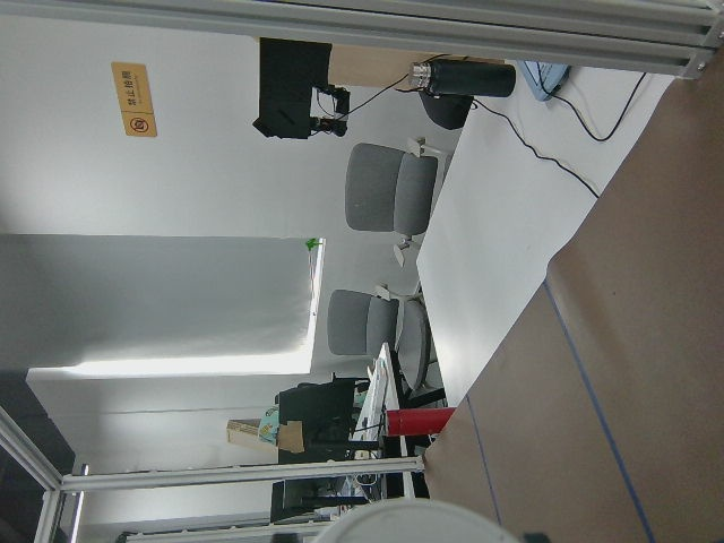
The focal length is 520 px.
**Question:** does the point at column 441, row 114 sit closer to the lens than the point at column 311, row 419 does
Answer yes or no.
**Answer:** yes

**Question:** Looking at this photo, what's the depth of the point at column 528, row 513, in m? Just the number.
**Answer:** 0.86

**Question:** i need the depth for the point at column 398, row 463
(in m) Just the number.
**Answer:** 1.38

**Question:** how far the point at column 480, row 265 from the point at column 444, row 347
(in m) Just the number.
**Answer:** 0.35

**Question:** For my depth test, please say which of the point at column 62, row 130 and the point at column 444, row 347 is the farther object.
**Answer:** point at column 62, row 130

**Question:** What's the range from the camera to the point at column 480, row 265, in m? Just the number.
**Answer:** 1.31

**Question:** Between the point at column 311, row 419 and the point at column 398, row 463, how far is it, in m? Just the number.
**Answer:** 0.86

